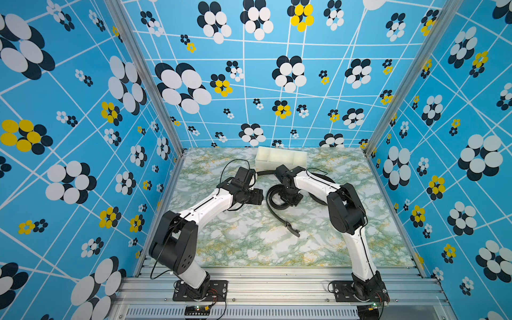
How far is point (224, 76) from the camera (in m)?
0.91
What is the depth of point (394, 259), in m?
0.83
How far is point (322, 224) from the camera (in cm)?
92.7
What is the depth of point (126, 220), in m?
0.79
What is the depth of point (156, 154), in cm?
103.0
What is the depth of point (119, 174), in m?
0.75
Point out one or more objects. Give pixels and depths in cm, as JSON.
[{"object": "left green circuit board", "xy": [190, 310], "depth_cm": 73.2}, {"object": "aluminium front frame rail", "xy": [252, 294], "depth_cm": 75.6}]
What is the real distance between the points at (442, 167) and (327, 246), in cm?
54.2
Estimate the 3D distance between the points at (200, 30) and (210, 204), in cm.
69.1
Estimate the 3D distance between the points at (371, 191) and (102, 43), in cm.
129.9
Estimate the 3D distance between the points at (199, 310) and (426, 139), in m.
1.14
